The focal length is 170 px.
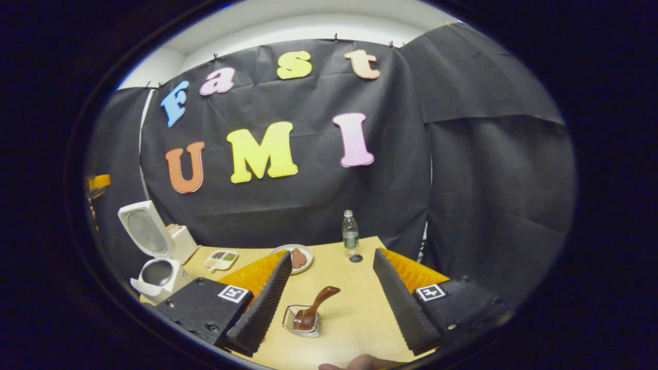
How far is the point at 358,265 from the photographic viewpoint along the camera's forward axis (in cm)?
55.1

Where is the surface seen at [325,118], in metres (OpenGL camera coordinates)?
(-0.020, 0.409, -0.791)

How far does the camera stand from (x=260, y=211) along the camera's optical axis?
793mm

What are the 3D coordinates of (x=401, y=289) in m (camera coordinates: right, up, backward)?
(0.043, -0.069, -0.074)

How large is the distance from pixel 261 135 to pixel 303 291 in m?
0.814

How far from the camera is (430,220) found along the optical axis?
875mm

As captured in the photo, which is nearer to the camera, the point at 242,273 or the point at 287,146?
the point at 242,273

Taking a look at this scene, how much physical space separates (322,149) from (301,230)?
0.482 m

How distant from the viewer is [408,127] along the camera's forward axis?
812mm

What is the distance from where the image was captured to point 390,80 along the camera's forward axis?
0.761m

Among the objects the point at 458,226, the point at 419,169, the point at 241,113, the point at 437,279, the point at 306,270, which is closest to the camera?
the point at 437,279

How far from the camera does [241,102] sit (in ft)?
2.320

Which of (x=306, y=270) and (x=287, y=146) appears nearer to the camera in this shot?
(x=306, y=270)

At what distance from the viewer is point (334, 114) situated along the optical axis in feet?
2.598

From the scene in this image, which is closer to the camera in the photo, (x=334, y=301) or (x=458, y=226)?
(x=334, y=301)

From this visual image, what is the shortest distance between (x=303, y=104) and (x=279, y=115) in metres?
0.146

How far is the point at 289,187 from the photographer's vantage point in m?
0.809

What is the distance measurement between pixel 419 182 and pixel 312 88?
86.3 centimetres

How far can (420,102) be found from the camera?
78.2cm

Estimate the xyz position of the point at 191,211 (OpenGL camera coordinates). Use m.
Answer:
(-0.827, -0.163, -0.720)

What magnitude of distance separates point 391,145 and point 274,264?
0.878 metres

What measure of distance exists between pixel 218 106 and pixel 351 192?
95.0 centimetres

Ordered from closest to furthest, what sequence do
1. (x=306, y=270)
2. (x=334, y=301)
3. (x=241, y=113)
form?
(x=334, y=301)
(x=306, y=270)
(x=241, y=113)
